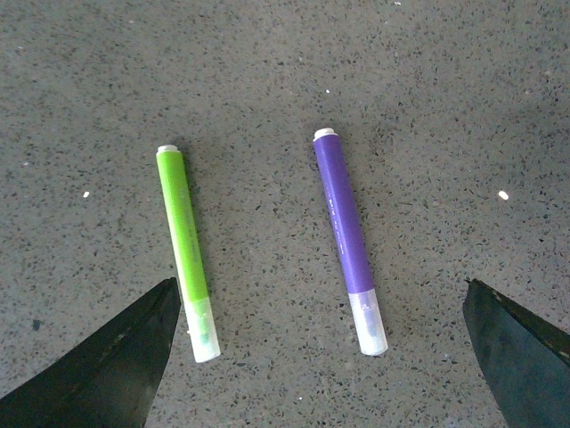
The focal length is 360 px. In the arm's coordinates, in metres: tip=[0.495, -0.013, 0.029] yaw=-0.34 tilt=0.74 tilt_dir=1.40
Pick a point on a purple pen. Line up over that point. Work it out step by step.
Purple pen: at (341, 204)
Where the gripper would land: (325, 294)
Offset right in the picture ≈ 0.010 m
Offset up in the picture ≈ 0.050 m
Picture right, in the arm's axes = (cos(yaw), sin(yaw)) = (cos(-0.34), sin(-0.34)) = (0.943, -0.333)
Picture up, in the arm's axes = (-sin(yaw), cos(yaw)) = (0.333, 0.943)
Move = offset right × picture right + offset up × picture up = 0.010 × (0.943, -0.333) + 0.050 × (0.333, 0.943) = (0.026, 0.044) m
Target = tip + move = (0.495, -0.013) + (0.026, 0.044) = (0.521, 0.031) m
Distance to move = √(0.026² + 0.044²) = 0.051 m
Already lined up (within 0.02 m)? 0.051 ≥ 0.02, so no
